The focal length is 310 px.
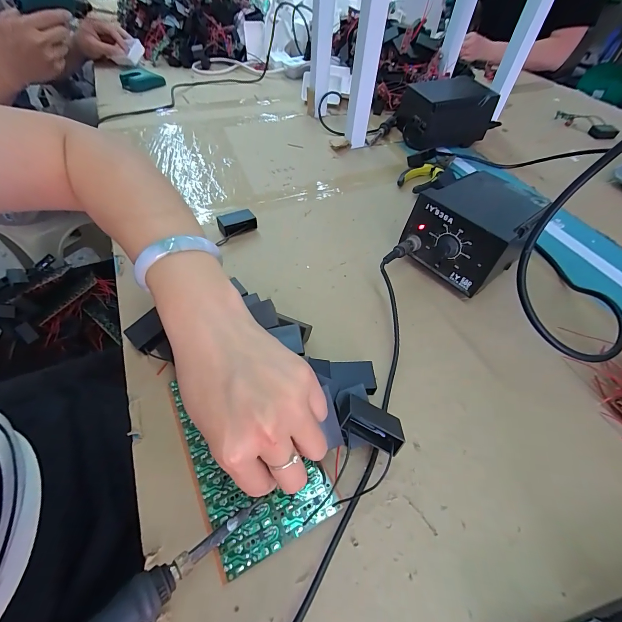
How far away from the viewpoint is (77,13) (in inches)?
24.94

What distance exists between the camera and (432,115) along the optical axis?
1.819 feet

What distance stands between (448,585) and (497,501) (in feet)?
0.245

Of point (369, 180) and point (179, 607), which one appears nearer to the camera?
point (179, 607)

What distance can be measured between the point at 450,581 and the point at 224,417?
0.668 feet

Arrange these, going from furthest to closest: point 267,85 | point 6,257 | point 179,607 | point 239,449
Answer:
1. point 6,257
2. point 267,85
3. point 179,607
4. point 239,449

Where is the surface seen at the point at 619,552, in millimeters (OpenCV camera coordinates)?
(233, 182, 235)

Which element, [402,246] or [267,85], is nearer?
[402,246]

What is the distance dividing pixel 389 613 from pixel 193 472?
16.7 cm

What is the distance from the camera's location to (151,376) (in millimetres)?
299

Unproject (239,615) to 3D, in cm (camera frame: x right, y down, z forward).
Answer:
(-4.7, 19.9, 20.4)

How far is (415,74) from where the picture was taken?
695 mm

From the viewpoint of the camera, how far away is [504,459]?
0.272 meters

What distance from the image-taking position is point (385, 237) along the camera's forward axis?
44.9 cm

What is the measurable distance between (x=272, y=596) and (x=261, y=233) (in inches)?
15.04

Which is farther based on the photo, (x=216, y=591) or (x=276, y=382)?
(x=216, y=591)

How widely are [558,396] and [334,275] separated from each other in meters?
0.269

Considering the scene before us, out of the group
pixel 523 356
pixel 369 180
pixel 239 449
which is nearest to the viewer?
pixel 239 449

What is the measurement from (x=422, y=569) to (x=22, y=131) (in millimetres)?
430

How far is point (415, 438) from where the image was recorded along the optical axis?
0.278m

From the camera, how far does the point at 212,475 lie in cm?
24.2

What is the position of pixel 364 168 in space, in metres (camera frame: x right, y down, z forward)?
(0.097, -0.256, 0.559)

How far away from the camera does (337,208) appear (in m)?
0.479
